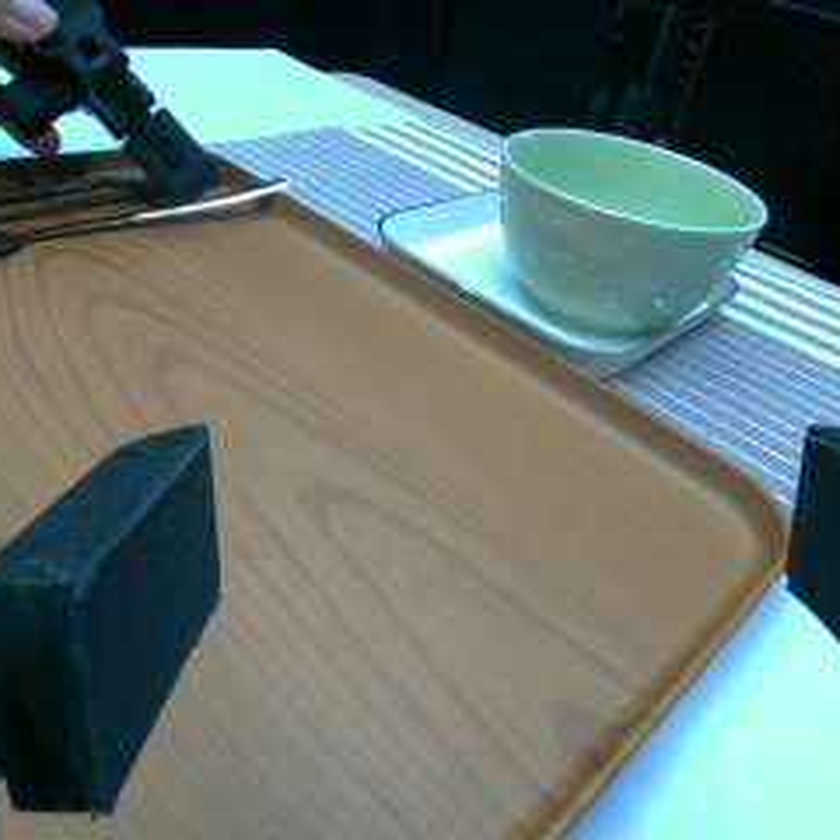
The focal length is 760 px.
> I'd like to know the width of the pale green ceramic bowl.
100 mm.
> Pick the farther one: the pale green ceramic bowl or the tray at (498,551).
The pale green ceramic bowl.
